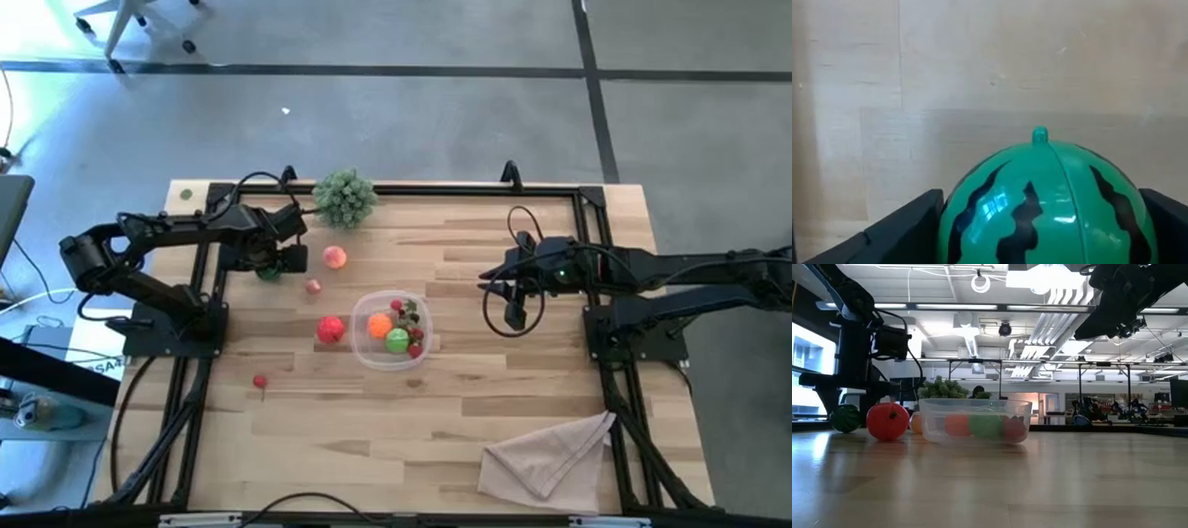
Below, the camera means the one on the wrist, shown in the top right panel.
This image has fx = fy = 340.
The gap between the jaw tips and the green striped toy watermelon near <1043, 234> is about 4.0 cm.
